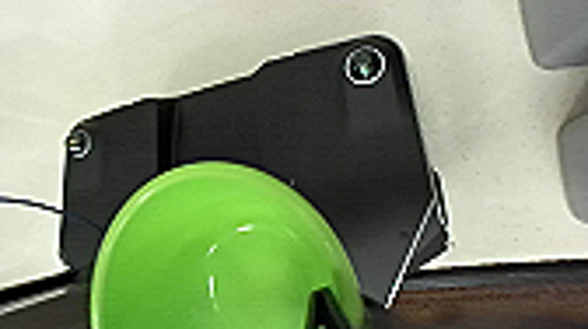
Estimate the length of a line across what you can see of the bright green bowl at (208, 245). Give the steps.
Physical size: about 11.3 cm
Edge pixels: (103, 245), (341, 245)
Apparent size = 341 - 103 = 238 px
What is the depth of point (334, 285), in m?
0.146
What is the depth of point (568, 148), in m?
0.572
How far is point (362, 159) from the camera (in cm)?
42.5
